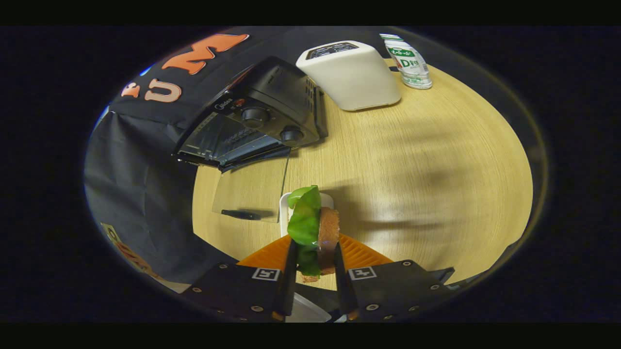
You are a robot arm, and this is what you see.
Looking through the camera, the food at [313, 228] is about 4.7 inches away.
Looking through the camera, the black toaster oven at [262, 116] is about 6.9 inches away.
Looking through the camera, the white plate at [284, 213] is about 9.0 inches away.
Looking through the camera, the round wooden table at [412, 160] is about 7.8 inches away.
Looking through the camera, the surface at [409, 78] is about 7.8 inches away.
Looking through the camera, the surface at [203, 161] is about 14.9 inches away.
